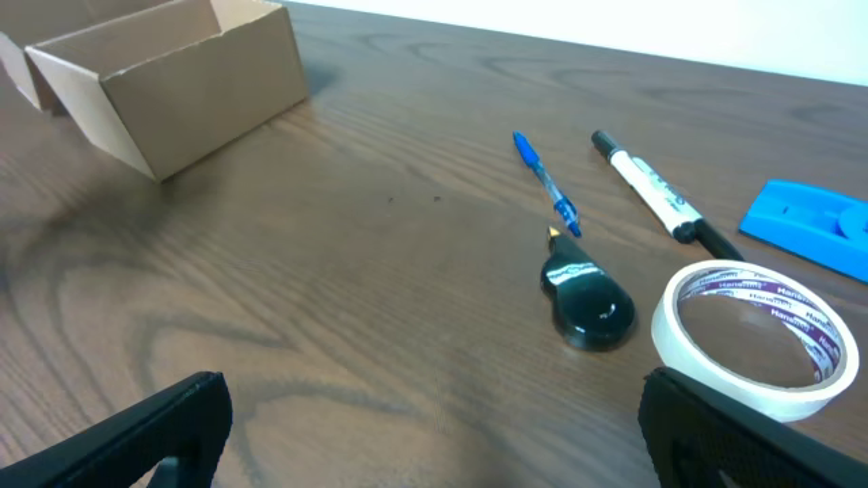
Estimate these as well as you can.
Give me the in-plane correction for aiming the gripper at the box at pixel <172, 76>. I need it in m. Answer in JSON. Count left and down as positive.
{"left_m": 0.219, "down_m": -0.046}

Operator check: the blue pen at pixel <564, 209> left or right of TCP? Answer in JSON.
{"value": "right"}

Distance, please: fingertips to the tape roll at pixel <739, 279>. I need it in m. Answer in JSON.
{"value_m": 0.254}

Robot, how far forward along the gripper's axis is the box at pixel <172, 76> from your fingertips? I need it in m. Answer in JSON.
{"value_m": 0.319}

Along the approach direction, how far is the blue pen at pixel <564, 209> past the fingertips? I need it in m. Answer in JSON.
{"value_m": 0.239}

